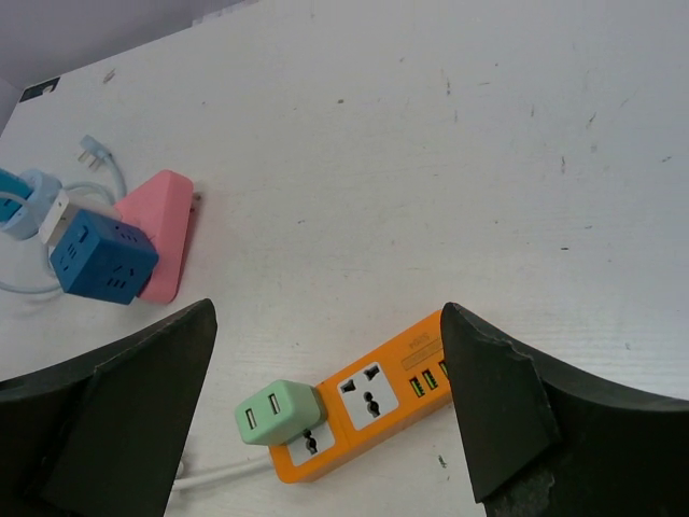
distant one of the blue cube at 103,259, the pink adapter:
The pink adapter.
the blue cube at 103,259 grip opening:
82 mm.
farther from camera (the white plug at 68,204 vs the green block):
The white plug.
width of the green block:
53 mm.
